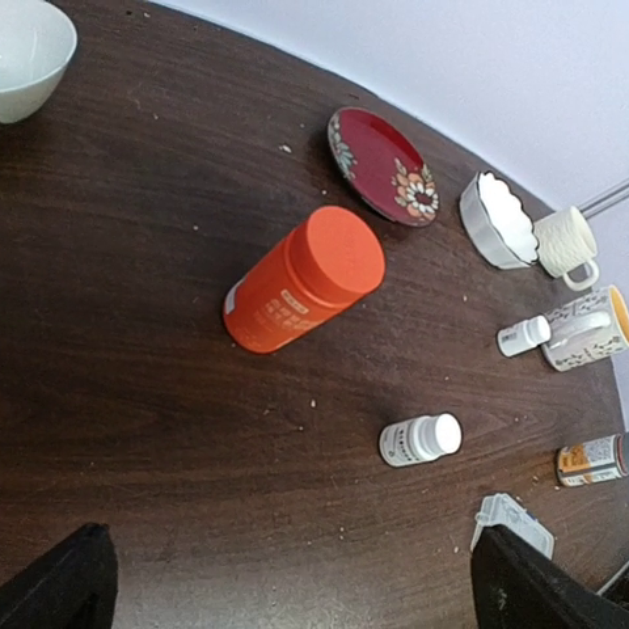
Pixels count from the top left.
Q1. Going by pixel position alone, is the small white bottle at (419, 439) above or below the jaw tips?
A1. above

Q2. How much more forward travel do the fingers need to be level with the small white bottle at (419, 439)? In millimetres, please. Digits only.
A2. 177

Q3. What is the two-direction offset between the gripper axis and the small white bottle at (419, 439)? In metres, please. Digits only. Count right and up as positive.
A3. [0.089, -0.108]

